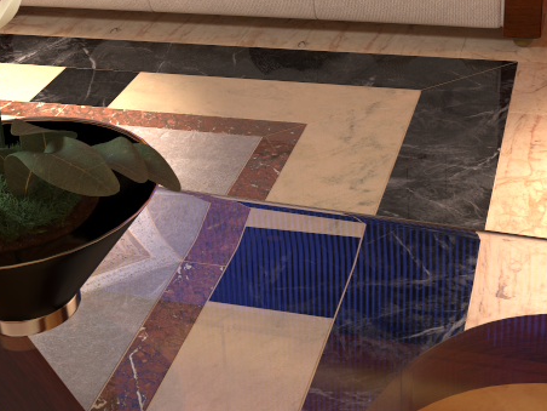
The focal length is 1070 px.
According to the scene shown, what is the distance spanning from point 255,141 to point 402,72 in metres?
0.55

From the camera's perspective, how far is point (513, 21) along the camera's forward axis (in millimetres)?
3001

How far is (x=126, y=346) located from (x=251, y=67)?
1.97 meters

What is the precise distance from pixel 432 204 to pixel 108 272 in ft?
3.93

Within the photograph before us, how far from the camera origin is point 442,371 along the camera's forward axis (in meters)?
1.10

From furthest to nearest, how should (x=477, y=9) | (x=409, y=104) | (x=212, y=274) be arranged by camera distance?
(x=477, y=9) → (x=409, y=104) → (x=212, y=274)

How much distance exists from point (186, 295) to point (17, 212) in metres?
0.24

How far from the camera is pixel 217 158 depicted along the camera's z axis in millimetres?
2572

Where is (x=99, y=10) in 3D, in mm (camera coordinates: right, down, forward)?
(-582, -653, 3532)

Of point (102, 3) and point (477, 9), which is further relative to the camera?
point (102, 3)

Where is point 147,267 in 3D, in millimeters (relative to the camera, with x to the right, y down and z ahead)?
(-151, 74, 1283)

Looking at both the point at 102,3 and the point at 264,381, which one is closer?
the point at 264,381

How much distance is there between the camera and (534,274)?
1.24m

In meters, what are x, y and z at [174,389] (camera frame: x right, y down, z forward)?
(-0.10, 0.18, 1.09)

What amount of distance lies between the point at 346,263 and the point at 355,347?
0.51 ft

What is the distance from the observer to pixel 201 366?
112cm

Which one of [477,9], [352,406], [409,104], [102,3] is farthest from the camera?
[102,3]

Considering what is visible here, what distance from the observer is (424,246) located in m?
1.30

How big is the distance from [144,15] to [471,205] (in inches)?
60.7

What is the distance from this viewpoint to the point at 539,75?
2.89 metres

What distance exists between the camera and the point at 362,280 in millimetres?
1243

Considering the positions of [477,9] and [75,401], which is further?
[477,9]

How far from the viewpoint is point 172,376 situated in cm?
111
